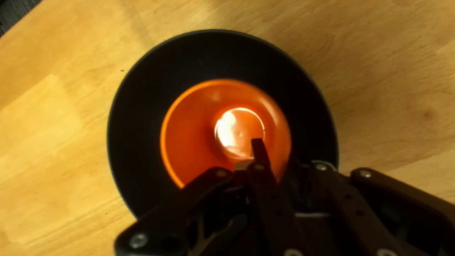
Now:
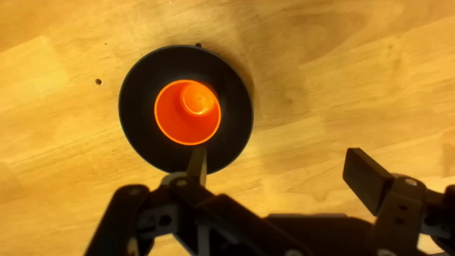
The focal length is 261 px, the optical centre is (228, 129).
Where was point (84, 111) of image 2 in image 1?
[102, 167]
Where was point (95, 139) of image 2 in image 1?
[117, 206]
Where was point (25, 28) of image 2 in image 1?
[33, 68]
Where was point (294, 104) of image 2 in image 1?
[435, 121]
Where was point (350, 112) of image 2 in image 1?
out of view
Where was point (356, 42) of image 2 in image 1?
out of view
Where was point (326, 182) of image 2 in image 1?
out of view
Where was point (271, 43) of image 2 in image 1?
[374, 19]
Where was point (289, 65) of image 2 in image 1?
[416, 50]
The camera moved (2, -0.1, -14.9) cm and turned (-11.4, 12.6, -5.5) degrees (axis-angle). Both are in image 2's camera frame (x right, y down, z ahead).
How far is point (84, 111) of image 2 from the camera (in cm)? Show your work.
Same point in image 1: (102, 167)
Lens distortion: small
Corrected for the turn = (102, 167) rotated by (11.4, -12.6, 5.5) degrees = (21, 99)
Parallax in x = 21 - 84 = -63 px
Pixels from centre = 21 - 228 = -207 px
Depth = (focal length · move right - pixels from centre · move ahead) / parallax = (261 · 2 - (-207) · (-14.9)) / (-63) = (522 - 3084.3) / (-63) = -2562.3 / (-63) = 40.7 cm
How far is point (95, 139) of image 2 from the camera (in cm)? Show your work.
Same point in image 1: (117, 206)
Lens distortion: small
Corrected for the turn = (117, 206) rotated by (11.4, -12.6, 5.5) degrees = (41, 143)
Parallax in x = 41 - 95 = -54 px
Pixels from centre = 41 - 228 = -187 px
Depth = (focal length · move right - pixels from centre · move ahead) / parallax = (261 · 2 - (-187) · (-14.9)) / (-54) = (522 - 2786.3) / (-54) = -2264.3 / (-54) = 41.9 cm
